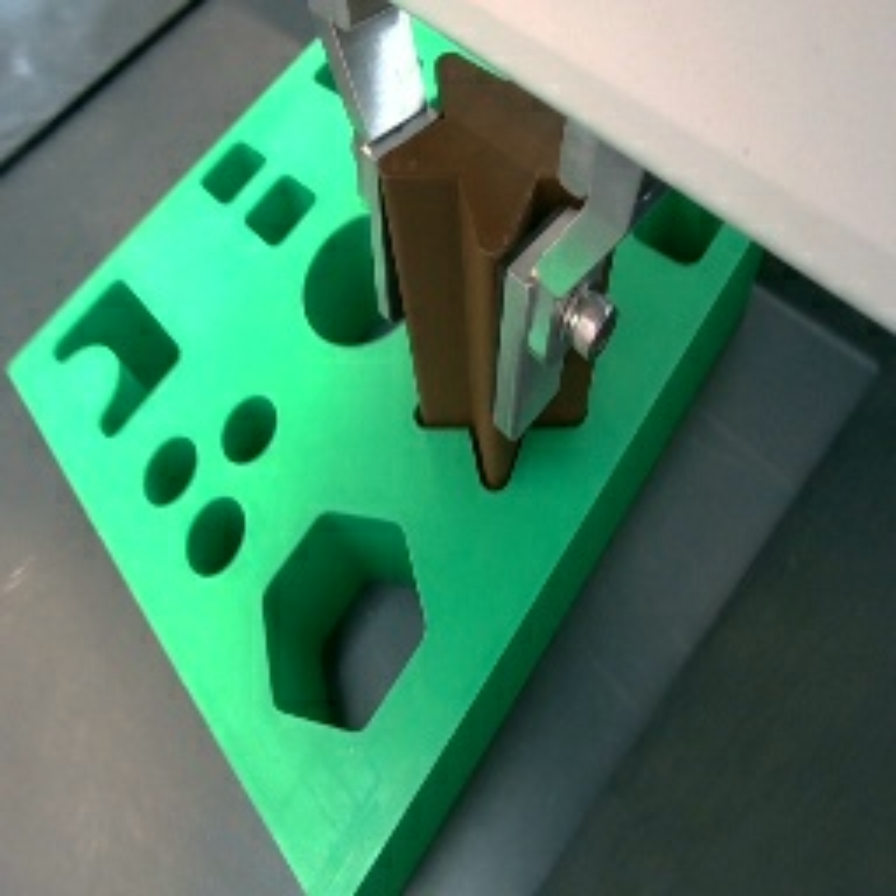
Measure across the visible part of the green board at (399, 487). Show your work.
True span ≈ 22.7 cm
Opposite edges: (75, 294), (577, 593)
Span in pixels = √((577 − 75)² + (593 − 294)²) = 584 px
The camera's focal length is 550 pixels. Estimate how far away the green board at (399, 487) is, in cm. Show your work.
Distance = focal length × true span / span in pixels = 550 × 22.7 / 584 = 21.4 cm
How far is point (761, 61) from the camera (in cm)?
6.0
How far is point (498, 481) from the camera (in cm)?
16.2
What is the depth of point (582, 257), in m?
0.105
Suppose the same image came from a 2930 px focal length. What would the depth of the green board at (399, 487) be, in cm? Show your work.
Distance = focal length × true span / span in pixels = 2930 × 22.7 / 584 = 113.9 cm
